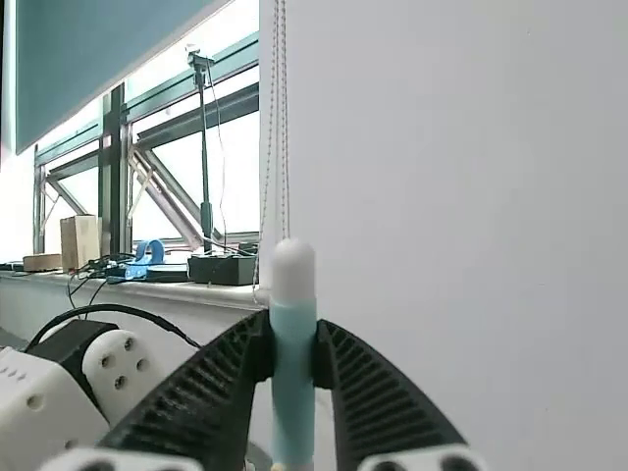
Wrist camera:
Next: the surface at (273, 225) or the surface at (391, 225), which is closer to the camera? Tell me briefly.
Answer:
The surface at (391, 225).
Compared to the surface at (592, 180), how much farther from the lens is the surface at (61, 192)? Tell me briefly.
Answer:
It's 157.2 centimeters deeper.
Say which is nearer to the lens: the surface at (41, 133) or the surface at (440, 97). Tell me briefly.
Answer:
The surface at (440, 97), it seems.
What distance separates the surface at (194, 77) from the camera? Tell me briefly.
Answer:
About 104.2 centimeters.
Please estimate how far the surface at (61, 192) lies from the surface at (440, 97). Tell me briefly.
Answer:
roughly 196.7 centimeters
